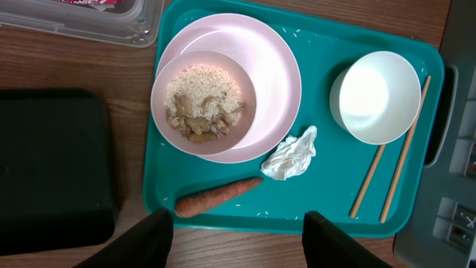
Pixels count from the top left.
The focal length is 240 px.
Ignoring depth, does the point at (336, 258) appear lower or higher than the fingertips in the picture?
The point at (336, 258) is lower in the picture.
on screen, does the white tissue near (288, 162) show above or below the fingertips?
In the picture, the white tissue near (288, 162) is above the fingertips.
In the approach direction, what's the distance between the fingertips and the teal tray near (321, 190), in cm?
The axial distance from the jaws to the teal tray near (321, 190) is 22.4 centimeters.
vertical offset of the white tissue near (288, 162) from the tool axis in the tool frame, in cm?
The TCP, moving up or down in gripper coordinates to center on the white tissue near (288, 162), needs to go 10.8 centimeters down.
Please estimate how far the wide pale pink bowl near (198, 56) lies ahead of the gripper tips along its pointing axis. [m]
The forward distance from the fingertips along the gripper's axis to the wide pale pink bowl near (198, 56) is 0.221 meters.
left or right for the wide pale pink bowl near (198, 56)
The wide pale pink bowl near (198, 56) is positioned to the gripper's left.
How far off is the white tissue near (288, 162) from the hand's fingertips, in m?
The straight-line distance between the gripper tips and the white tissue near (288, 162) is 0.245 meters.
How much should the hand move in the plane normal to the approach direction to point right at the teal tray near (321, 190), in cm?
Aligning the claw with the teal tray near (321, 190) in the gripper's frame takes 12.7 centimeters to the right and 16.8 centimeters down.
